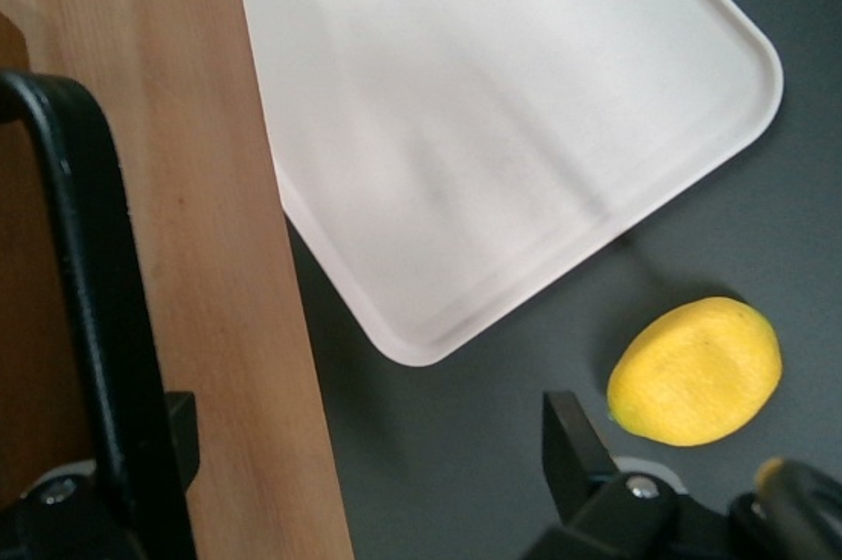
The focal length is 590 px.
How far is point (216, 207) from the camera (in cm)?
18.8
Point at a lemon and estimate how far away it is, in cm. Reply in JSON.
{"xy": [696, 370], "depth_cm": 26.5}
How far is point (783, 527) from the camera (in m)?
0.084
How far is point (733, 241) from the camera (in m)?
0.287
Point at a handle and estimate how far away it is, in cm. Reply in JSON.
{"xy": [98, 291], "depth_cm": 10.2}
